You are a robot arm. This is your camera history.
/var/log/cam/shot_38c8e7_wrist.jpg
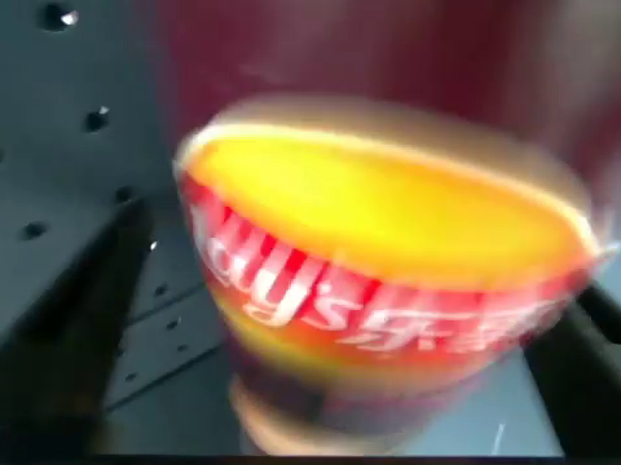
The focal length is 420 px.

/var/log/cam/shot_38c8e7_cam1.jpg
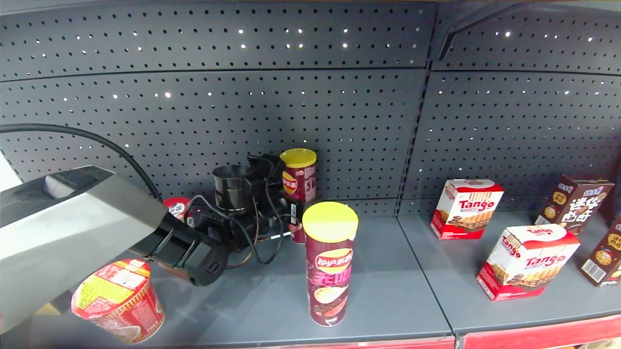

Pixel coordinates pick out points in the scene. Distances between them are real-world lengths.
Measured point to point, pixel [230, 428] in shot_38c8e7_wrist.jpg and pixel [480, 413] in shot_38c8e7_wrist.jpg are 105 millimetres apart.
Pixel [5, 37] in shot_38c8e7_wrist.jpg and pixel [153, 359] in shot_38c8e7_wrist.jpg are 124 millimetres apart.
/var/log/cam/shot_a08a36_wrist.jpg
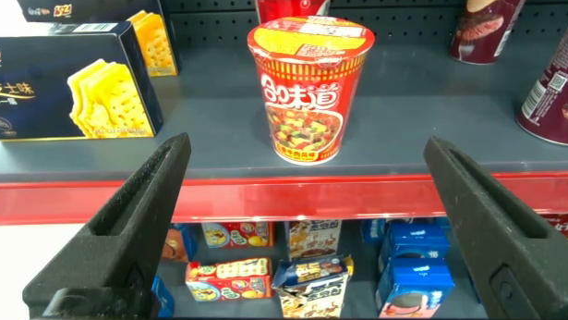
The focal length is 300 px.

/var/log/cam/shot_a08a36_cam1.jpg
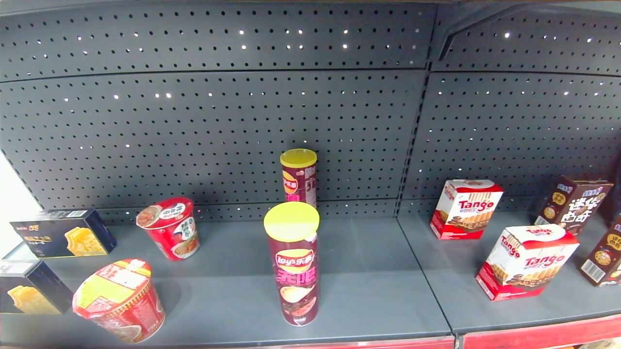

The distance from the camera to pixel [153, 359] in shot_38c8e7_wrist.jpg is 164 millimetres.
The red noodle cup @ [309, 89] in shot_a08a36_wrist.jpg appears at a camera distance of 201 millimetres.
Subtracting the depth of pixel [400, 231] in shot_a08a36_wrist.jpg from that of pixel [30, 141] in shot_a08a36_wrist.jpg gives -234 millimetres.
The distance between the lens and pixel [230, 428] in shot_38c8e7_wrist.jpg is 176 millimetres.
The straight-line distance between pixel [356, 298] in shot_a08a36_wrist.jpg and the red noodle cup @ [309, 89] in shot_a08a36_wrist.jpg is 466 millimetres.
